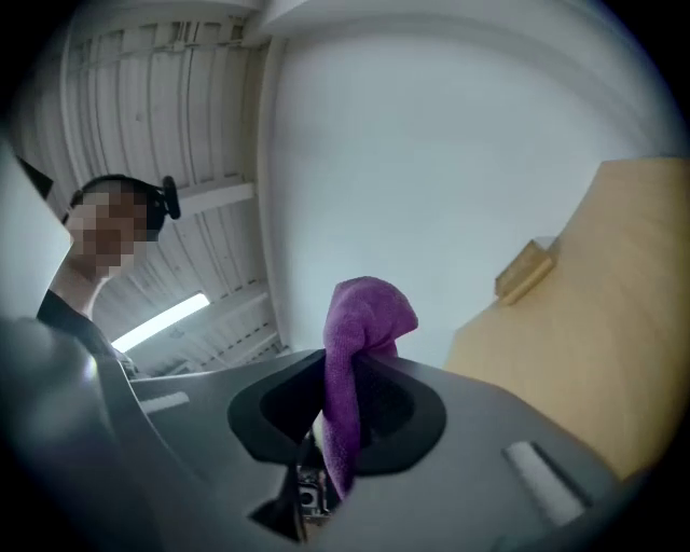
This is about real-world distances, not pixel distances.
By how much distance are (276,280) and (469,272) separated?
2049mm

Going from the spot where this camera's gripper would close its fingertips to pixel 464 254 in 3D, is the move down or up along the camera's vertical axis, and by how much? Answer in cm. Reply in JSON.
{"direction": "up", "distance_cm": 11.2}

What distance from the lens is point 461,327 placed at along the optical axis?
2.221 ft

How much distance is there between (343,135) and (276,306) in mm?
2387

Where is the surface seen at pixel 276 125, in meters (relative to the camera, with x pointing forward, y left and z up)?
(0.897, 0.478, 1.033)

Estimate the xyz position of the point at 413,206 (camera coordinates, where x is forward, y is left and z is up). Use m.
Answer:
(0.636, -0.297, 0.267)

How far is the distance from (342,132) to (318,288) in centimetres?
116.2

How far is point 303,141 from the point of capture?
0.835 m

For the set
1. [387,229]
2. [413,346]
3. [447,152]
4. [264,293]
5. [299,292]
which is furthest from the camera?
[264,293]

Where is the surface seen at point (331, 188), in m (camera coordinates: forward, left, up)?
(0.872, 0.067, 0.463)

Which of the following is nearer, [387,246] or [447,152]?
[447,152]

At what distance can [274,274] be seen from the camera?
1978mm

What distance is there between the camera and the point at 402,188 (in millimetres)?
629

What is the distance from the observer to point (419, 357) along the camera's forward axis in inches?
38.32

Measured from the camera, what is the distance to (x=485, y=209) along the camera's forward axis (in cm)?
45.4

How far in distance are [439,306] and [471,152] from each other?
682 millimetres

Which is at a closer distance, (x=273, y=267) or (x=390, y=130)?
(x=390, y=130)

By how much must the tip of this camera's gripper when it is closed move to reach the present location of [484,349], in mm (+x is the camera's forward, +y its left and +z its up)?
(302, -475, -213)

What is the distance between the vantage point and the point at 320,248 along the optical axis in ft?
3.847

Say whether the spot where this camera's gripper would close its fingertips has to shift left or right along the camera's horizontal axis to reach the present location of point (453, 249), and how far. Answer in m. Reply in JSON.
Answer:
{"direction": "right", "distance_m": 0.460}

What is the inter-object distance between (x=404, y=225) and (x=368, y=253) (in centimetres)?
27.6

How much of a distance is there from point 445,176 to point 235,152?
158.3cm

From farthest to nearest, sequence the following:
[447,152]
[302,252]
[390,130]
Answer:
[302,252], [390,130], [447,152]

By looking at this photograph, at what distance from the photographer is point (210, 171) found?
3.392 feet

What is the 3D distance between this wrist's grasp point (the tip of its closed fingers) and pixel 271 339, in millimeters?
3822

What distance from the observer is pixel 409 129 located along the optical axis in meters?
0.492
